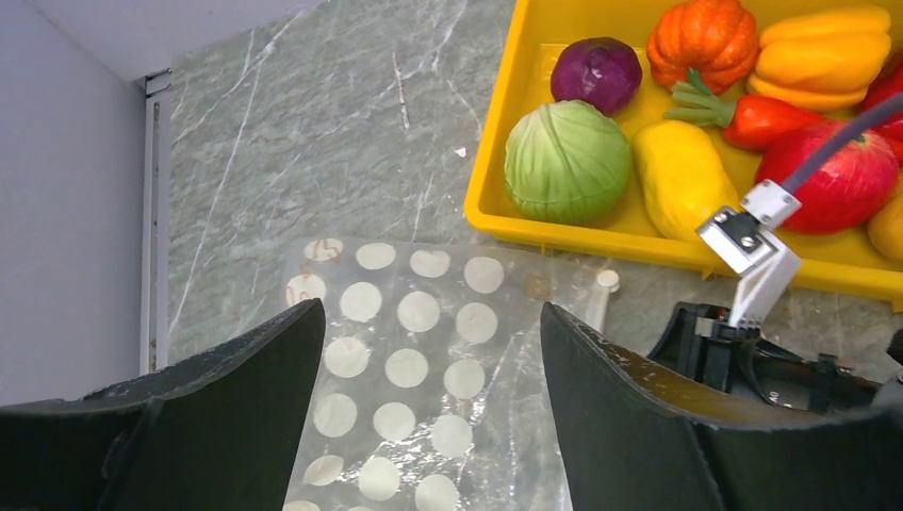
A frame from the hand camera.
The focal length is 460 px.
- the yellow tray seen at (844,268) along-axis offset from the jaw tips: 98 millimetres
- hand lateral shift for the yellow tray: right 255 millimetres
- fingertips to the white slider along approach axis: 140 millimetres
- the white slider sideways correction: right 132 millimetres
